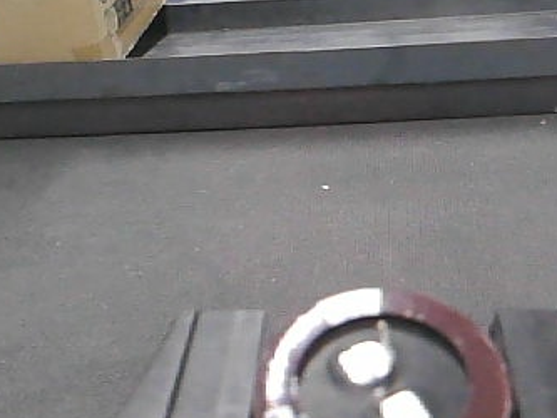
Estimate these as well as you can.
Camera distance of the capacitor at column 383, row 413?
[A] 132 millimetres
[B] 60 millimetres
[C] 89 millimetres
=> [C] 89 millimetres
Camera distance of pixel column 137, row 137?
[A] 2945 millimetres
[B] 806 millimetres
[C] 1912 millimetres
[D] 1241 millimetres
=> [B] 806 millimetres
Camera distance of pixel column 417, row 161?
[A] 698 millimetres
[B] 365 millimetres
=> [A] 698 millimetres
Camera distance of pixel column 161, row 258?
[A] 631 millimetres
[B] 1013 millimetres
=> [A] 631 millimetres
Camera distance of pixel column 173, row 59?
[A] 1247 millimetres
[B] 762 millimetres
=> [B] 762 millimetres
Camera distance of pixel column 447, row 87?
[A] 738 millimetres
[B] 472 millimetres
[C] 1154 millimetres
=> [A] 738 millimetres
